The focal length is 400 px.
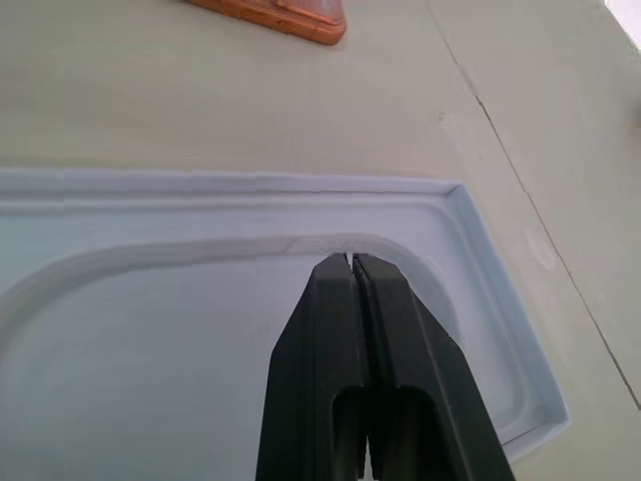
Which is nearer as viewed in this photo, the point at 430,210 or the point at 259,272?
the point at 259,272

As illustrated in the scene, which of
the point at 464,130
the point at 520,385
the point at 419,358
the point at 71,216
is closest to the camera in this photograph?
the point at 419,358

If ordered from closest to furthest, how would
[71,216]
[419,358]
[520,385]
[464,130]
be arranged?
[419,358] < [71,216] < [520,385] < [464,130]

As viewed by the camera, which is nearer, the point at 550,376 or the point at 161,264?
the point at 161,264

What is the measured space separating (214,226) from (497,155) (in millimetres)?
182

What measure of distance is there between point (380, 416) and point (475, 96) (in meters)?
0.244

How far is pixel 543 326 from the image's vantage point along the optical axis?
0.186m

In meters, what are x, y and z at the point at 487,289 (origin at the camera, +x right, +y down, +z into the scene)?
(0.075, 0.021, 0.172)

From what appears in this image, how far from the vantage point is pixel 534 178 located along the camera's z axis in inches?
9.57

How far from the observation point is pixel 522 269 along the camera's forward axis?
19.7 cm

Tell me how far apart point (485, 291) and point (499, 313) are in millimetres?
11

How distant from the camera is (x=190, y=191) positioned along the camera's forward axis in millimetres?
128

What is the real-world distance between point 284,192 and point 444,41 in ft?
0.638

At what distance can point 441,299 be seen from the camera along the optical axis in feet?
0.506

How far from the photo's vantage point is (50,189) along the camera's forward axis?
110 millimetres

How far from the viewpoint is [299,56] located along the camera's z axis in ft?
0.614

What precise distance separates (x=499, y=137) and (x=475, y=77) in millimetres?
49

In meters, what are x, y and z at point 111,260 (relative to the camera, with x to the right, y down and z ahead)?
(-0.055, 0.005, 0.107)

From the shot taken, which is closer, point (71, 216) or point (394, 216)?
point (71, 216)

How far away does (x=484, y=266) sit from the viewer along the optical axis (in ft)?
0.589

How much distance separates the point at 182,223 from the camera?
0.399 feet

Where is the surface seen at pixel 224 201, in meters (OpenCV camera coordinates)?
(-0.030, -0.013, 0.132)
